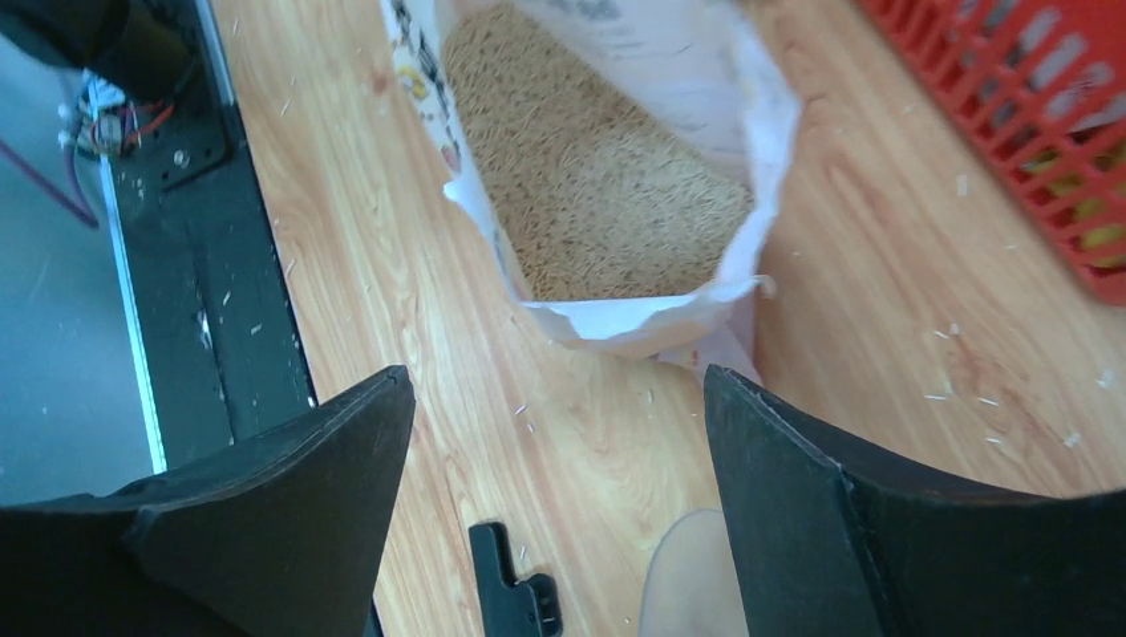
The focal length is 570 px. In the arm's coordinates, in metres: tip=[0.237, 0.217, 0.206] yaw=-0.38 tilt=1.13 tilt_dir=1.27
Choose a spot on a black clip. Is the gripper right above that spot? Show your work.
Black clip: at (518, 603)
Spot straight below the gripper: (610, 425)
Offset right in the image ≈ -0.053 m
Offset up in the image ≈ -0.097 m
Image right, in the arm's axes = (cos(yaw), sin(yaw)) = (cos(-0.38), sin(-0.38)) = (0.929, -0.371)
Image up, in the arm's axes = (-sin(yaw), cos(yaw)) = (0.371, 0.929)
Move = offset right * image right + offset up * image up = -0.053 * (0.929, -0.371) + (-0.097) * (0.371, 0.929) = (-0.085, -0.070) m
Target = tip + move = (0.237, 0.217) + (-0.085, -0.070) = (0.152, 0.147) m
Distance to move = sqrt((-0.085)^2 + (-0.070)^2) = 0.110 m
Lined up (within 0.02 m)? 0.110 >= 0.02, so no
